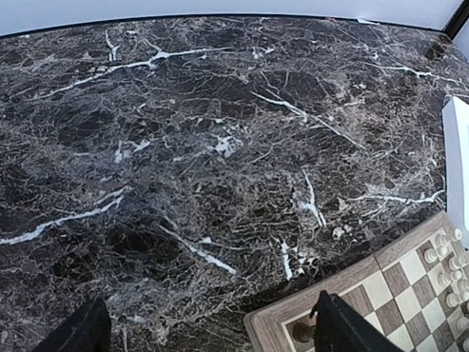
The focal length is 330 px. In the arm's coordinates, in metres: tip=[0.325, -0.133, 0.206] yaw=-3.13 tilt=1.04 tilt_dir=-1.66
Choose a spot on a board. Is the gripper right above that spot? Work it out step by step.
Board: at (394, 288)
Where the gripper would land: (174, 334)
Gap right in the image ≈ 0.216 m
Gap up in the image ≈ 0.023 m
Image right, in the arm's axes = (cos(yaw), sin(yaw)) = (cos(-3.13), sin(-3.13)) = (-1.000, -0.012)
Image up, in the arm's axes = (-sin(yaw), cos(yaw)) = (0.012, -1.000)
Move = gap right * image right + gap up * image up = 0.216 * (-1.000, -0.012) + 0.023 * (0.012, -1.000) = (-0.216, -0.026) m
Goal = tip + move = (0.325, -0.133) + (-0.216, -0.026) = (0.109, -0.159) m
Distance to move = sqrt((-0.216)^2 + (-0.026)^2) = 0.218 m
Lined up (within 0.02 m)? 0.218 >= 0.02, so no
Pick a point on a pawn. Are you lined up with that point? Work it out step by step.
Pawn: at (434, 253)
Where the gripper would land: (174, 334)
Gap right in the image ≈ 0.278 m
Gap up in the image ≈ 0.053 m
Image right, in the arm's axes = (cos(yaw), sin(yaw)) = (cos(-3.13), sin(-3.13)) = (-1.000, -0.012)
Image up, in the arm's axes = (-sin(yaw), cos(yaw)) = (0.012, -1.000)
Move = gap right * image right + gap up * image up = 0.278 * (-1.000, -0.012) + 0.053 * (0.012, -1.000) = (-0.277, -0.056) m
Goal = tip + move = (0.325, -0.133) + (-0.277, -0.056) = (0.048, -0.189) m
Distance to move = sqrt((-0.277)^2 + (-0.056)^2) = 0.283 m
Lined up (within 0.02 m)? 0.283 >= 0.02, so no
